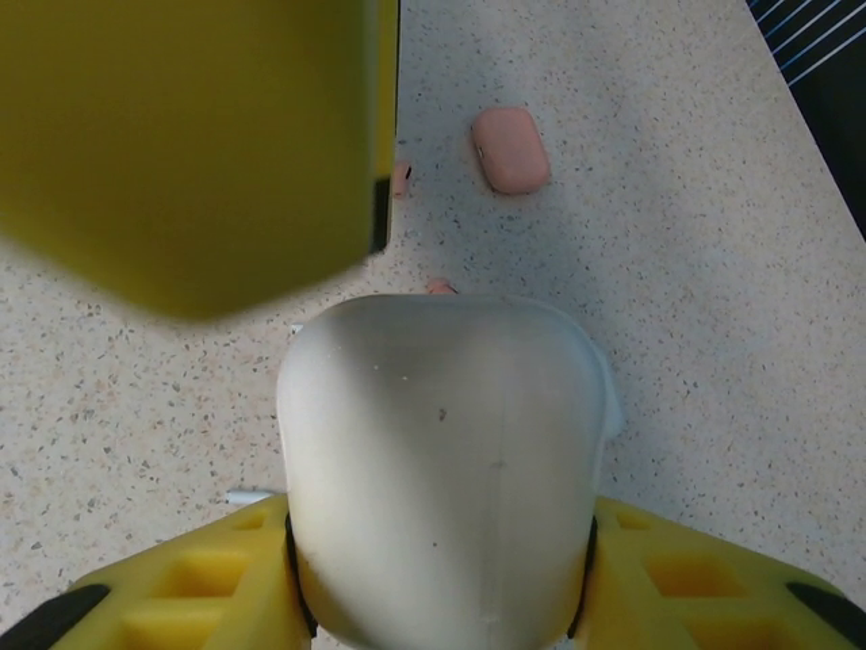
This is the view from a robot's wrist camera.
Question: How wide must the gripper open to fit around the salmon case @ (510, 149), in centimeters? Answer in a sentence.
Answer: The salmon case @ (510, 149) is approximately 4.4cm in width.

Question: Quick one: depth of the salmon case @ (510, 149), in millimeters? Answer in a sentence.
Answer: The estimated depth of the salmon case @ (510, 149) from the camera is 341mm.

